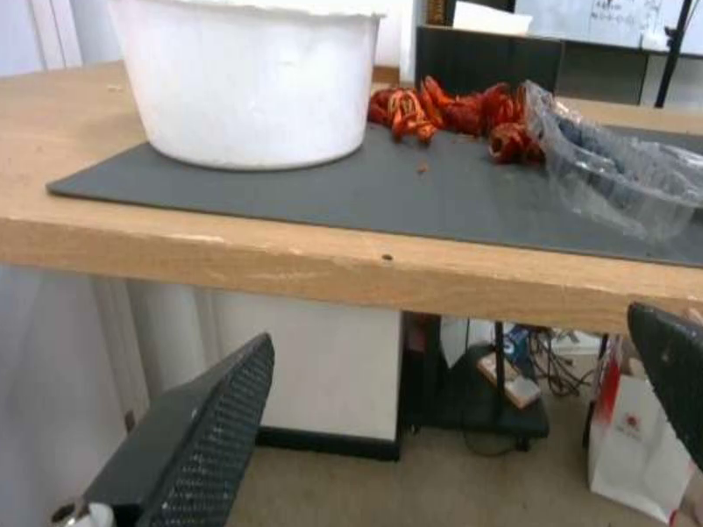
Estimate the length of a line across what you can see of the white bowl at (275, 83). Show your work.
True size ≈ 18.2 cm
Edges: (126, 66), (368, 94)
Apparent size = √((368 - 126)² + (94 - 66)²) = 244 px
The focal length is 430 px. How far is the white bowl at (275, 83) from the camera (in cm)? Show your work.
Distance from the camera = focal length × true size / apparent size = 430 × 18.2 / 244 = 32.1 cm
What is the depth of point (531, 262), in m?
0.245
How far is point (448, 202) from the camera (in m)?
0.309
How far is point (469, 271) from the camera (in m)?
0.232
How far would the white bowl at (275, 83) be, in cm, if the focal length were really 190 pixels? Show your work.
Distance from the camera = focal length × true size / apparent size = 190 × 18.2 / 244 = 14.2 cm
